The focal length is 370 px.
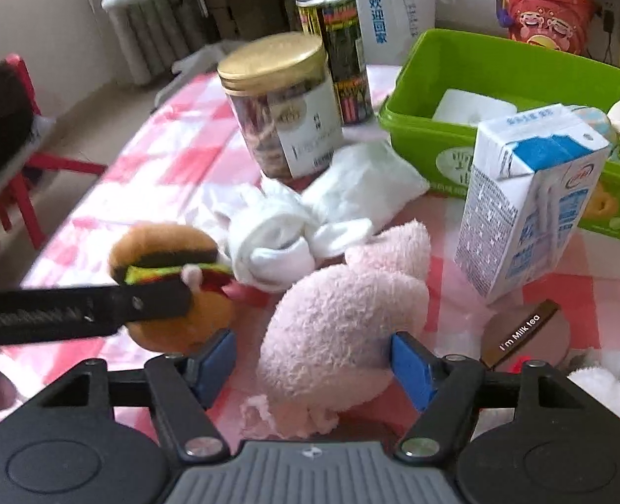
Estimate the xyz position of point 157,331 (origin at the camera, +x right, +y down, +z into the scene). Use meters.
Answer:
(-0.075, 0.039, 0.168)

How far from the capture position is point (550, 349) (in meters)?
0.155

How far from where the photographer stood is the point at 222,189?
0.319 m

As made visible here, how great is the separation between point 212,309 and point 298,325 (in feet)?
0.247

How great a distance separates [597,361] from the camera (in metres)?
0.158

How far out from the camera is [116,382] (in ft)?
0.252

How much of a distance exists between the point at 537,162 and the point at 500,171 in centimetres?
2.0

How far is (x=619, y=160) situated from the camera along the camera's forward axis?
7.89 inches

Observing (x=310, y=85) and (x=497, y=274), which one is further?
(x=310, y=85)

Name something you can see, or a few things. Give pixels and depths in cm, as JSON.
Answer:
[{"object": "milk carton", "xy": [527, 200], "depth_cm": 13.6}, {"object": "pink plush", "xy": [337, 320], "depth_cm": 12.6}, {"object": "green bin", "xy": [527, 68], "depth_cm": 30.5}, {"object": "gold-lidded jar", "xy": [281, 105], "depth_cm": 24.3}, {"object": "tall can", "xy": [337, 51], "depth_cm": 28.3}]

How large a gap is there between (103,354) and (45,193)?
1.133 meters

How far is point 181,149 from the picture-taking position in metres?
0.383

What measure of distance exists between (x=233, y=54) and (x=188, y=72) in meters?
1.005

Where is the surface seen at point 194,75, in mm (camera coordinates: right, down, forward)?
(-388, -593, 1099)

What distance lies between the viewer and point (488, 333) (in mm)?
177

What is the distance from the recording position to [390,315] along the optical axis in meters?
0.132

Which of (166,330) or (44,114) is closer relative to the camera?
(166,330)

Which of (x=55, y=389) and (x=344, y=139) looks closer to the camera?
(x=55, y=389)
